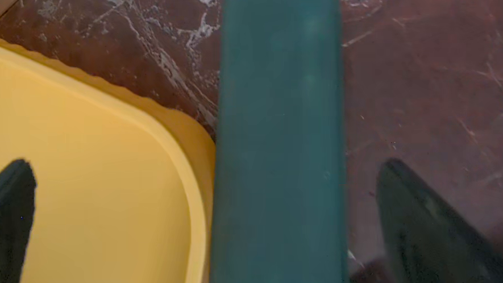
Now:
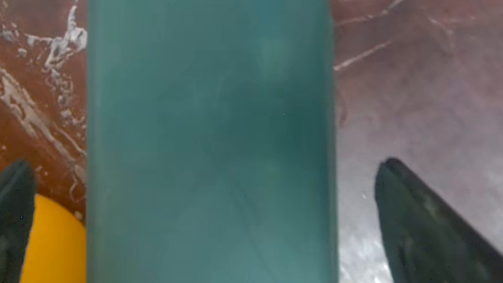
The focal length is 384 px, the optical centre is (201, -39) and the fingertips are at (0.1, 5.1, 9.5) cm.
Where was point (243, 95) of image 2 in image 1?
[296, 41]
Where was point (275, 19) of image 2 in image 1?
[314, 8]
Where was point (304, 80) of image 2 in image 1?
[327, 39]
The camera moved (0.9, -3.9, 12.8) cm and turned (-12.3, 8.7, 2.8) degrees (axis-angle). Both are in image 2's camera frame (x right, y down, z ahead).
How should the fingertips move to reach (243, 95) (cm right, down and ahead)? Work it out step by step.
In image 1: (296, 41)
Lens distortion: small
Corrected for the turn = (296, 41) rotated by (12.3, -8.7, -2.8) degrees = (236, -47)
Disparity in y = -47 − 95 = -142 px
Pixels from centre = -47 − (-39) = -8 px
Depth = (focal length × move down − pixels from centre × move ahead) / disparity = (384 × (-3.9) − (-8) × 12.8) / (-142) = (-1497.6 − (-102.4)) / (-142) = -1395.2 / (-142) = 9.8 cm
Right of the camera ≈ 1.1 cm
Down from the camera ≈ 3.2 cm
From the fingertips = (right, down, depth) − fingertips = (1.1, 3.2, 9.8) − (0.1, 5.1, 9.5) = (1.0, -1.9, 0.3) cm
Is that point where the fingertips would close? maybe
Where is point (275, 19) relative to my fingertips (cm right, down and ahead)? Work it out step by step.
In image 1: (314, 8)
Lens distortion: small
Corrected for the turn = (314, 8) rotated by (12.3, -8.7, -2.8) degrees = (253, -79)
Disparity in y = -79 − 19 = -98 px
Pixels from centre = -79 − (-39) = -40 px
Depth = (focal length × move down − pixels from centre × move ahead) / disparity = (384 × (-3.9) − (-40) × 12.8) / (-98) = (-1497.6 − (-512)) / (-98) = -985.6 / (-98) = 10.1 cm
Right of the camera = (x − centre x) × depth / focal length = (275 − 201) × 10.1 / 384 = 1.9 cm
Down from the camera = (y − centre y) × depth / focal length = (19 − (-39)) × 10.1 / 384 = 1.5 cm
From the fingertips = (right, down, depth) − fingertips = (1.9, 1.5, 10.1) − (0.1, 5.1, 9.5) = (1.8, -3.6, 0.6) cm
Is that point where the fingertips would close? no
